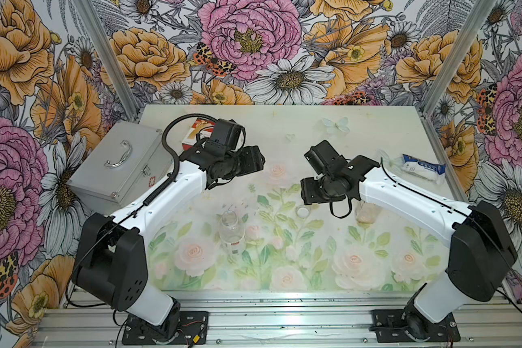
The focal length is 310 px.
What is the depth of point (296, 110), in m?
1.268
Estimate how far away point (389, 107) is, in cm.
128.2
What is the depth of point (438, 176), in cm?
102.0
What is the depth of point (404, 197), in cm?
53.0
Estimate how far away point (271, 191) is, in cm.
100.7
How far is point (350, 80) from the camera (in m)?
1.178
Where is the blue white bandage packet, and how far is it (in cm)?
(409, 163), 104.1 cm
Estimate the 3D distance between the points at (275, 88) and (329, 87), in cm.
21.0
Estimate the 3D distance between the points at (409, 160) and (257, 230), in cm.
57.2
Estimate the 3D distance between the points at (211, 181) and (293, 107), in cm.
72.3
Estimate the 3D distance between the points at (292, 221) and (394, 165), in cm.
42.1
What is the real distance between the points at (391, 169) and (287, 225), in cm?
42.1
